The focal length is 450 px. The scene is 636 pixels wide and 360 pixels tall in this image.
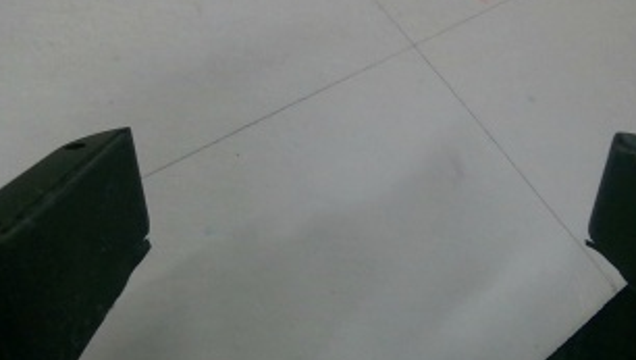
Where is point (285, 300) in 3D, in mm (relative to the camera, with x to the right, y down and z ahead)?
(-9, 33, 125)

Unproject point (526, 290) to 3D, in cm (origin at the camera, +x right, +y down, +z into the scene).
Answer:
(6.4, 3.4, 13.4)

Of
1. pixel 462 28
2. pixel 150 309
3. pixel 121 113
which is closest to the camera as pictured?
pixel 150 309

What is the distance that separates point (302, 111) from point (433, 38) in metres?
0.061

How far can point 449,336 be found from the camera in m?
0.126

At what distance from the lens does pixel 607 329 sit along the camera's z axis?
13.1 cm

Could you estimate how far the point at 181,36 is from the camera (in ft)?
0.515

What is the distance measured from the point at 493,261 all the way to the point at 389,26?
94 millimetres

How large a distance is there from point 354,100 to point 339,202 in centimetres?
3.8

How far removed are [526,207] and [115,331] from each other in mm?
128

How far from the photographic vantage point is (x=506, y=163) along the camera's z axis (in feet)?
0.498

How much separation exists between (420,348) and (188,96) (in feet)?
0.344

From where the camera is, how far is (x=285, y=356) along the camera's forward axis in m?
0.119

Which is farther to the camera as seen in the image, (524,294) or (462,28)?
(462,28)

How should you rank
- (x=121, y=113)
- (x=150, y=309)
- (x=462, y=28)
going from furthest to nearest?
(x=462, y=28) > (x=121, y=113) > (x=150, y=309)

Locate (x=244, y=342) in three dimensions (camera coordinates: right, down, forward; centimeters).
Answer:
(-1.9, 4.3, 11.9)

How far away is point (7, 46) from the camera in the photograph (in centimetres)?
14.7

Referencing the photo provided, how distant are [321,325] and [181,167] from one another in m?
0.062

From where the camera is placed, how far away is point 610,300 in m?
0.136

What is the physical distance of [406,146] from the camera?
15.0 cm

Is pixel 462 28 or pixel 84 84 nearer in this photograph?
pixel 84 84

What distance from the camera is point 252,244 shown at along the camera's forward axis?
130mm

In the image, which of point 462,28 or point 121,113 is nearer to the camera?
point 121,113
